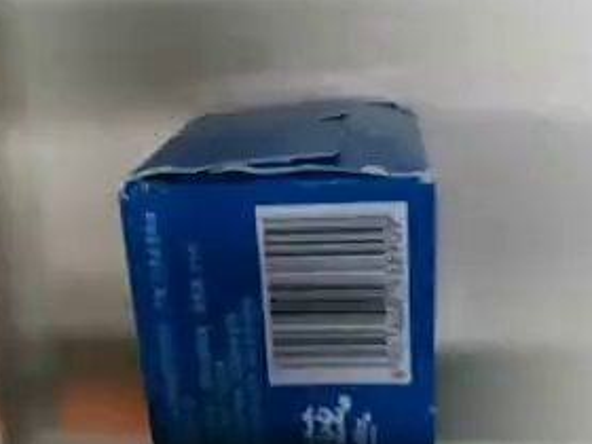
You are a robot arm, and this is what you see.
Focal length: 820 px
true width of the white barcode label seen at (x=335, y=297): 2.5 cm
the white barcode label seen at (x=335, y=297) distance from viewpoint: 14.1 cm
